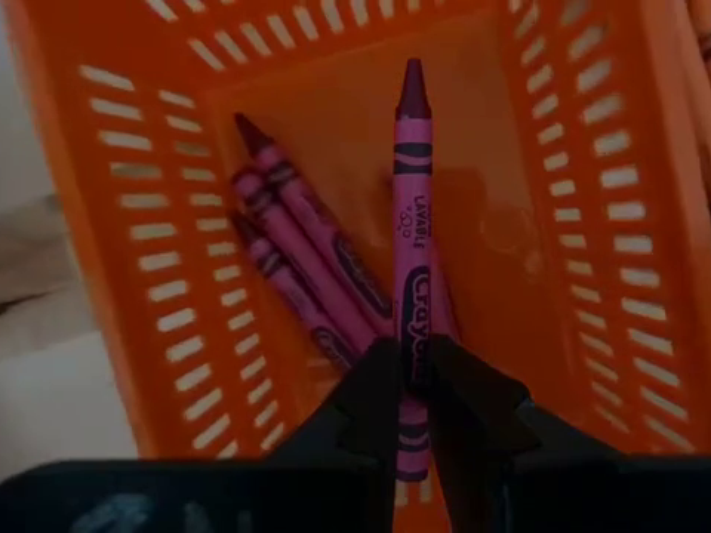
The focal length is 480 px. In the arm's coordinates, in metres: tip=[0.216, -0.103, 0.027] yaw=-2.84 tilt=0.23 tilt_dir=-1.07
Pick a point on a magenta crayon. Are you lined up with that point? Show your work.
Magenta crayon: at (412, 239)
Spot straight below the gripper: (411, 320)
Gap right in the image: about -0.002 m
Gap up in the image: about 0.027 m
Image right, in the arm's axes = (cos(yaw), sin(yaw)) = (cos(-2.84), sin(-2.84)) = (-0.955, -0.297)
Image up, in the arm's axes = (-sin(yaw), cos(yaw)) = (0.297, -0.955)
Move = gap right * image right + gap up * image up = -0.002 * (-0.955, -0.297) + 0.027 * (0.297, -0.955) = (0.010, -0.025) m
Target = tip + move = (0.216, -0.103) + (0.010, -0.025) = (0.226, -0.128) m
Distance to move = sqrt(0.010^2 + (-0.025)^2) = 0.027 m
Lined up (within 0.02 m)? 0.027 >= 0.02, so no
